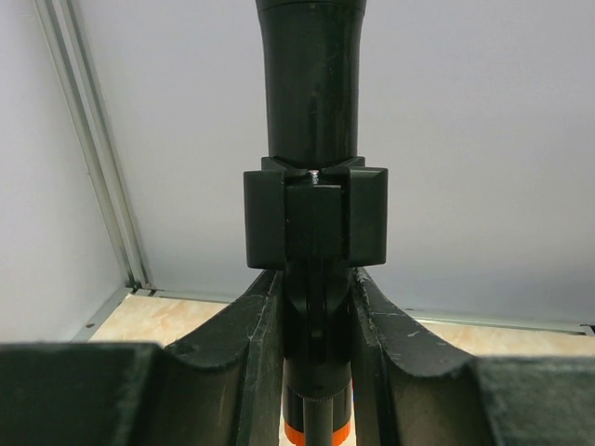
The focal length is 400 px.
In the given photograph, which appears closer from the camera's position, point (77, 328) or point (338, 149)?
point (338, 149)

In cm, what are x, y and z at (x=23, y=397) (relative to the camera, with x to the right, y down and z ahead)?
(-2.1, 1.4, 3.2)

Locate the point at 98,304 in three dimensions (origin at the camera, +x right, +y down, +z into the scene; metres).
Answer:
(-0.282, 0.115, 0.579)

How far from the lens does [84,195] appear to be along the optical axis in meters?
0.543

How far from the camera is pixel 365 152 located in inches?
19.32

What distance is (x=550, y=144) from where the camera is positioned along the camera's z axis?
1.454 feet

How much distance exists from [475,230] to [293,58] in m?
0.471

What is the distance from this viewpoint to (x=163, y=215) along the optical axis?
1.939 ft

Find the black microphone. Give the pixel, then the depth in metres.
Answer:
[310, 84], 0.104 metres

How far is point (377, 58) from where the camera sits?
17.22 inches

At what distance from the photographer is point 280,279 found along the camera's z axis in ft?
0.411

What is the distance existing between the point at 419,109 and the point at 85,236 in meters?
0.460

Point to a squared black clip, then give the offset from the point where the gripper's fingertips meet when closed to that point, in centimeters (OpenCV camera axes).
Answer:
[315, 218], offset (-0.2, -2.0, -4.5)

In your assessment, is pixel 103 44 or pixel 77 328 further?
pixel 77 328

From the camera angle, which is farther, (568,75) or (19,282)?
(19,282)

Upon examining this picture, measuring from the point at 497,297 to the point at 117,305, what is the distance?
0.538 m

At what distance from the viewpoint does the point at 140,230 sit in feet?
2.007

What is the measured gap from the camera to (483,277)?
538mm

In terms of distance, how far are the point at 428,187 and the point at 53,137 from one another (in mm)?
457
